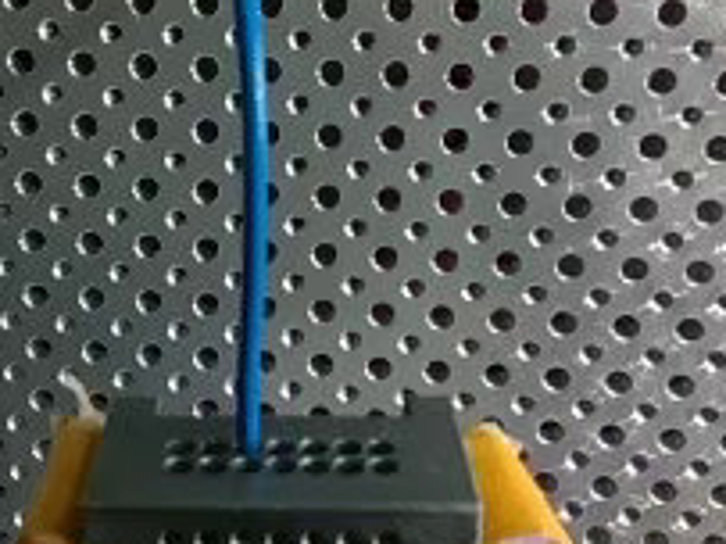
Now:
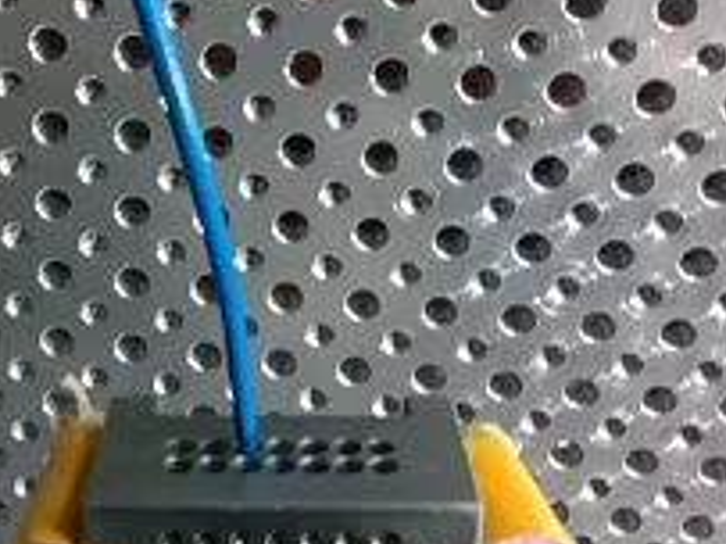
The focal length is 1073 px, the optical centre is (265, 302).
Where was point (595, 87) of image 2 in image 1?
[638, 379]
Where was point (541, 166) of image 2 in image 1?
[605, 430]
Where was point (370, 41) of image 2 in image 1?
[481, 353]
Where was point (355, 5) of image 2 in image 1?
[471, 332]
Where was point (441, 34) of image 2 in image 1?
[529, 345]
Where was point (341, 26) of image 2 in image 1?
[461, 345]
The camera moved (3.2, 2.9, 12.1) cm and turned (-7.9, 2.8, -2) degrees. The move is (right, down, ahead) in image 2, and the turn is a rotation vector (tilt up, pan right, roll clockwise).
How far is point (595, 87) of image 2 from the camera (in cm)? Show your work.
Same point in image 1: (638, 379)
Lens distortion: small
Without the rotation = (638, 379) rotated by (7.9, -2.8, 2) degrees = (579, 243)
Parallax in y = 243 − 87 = 156 px
Pixels from centre = 243 − 302 = -59 px
Depth = (focal length × move down − pixels from centre × move ahead) ÷ parallax = (1073 × 2.9 − (-59) × 12.1) ÷ 156 = (3111.7 − (-713.9)) ÷ 156 = 3825.6 ÷ 156 = 24.5 cm
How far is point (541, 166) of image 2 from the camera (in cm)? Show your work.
Same point in image 1: (605, 430)
Lens distortion: small
Without the rotation = (605, 430) rotated by (7.9, -2.8, 2) degrees = (544, 291)
Parallax in y = 291 − 166 = 125 px
Pixels from centre = 291 − 302 = -11 px
Depth = (focal length × move down − pixels from centre × move ahead) ÷ parallax = (1073 × 2.9 − (-11) × 12.1) ÷ 125 = (3111.7 − (-133.1)) ÷ 125 = 3244.8 ÷ 125 = 26.0 cm
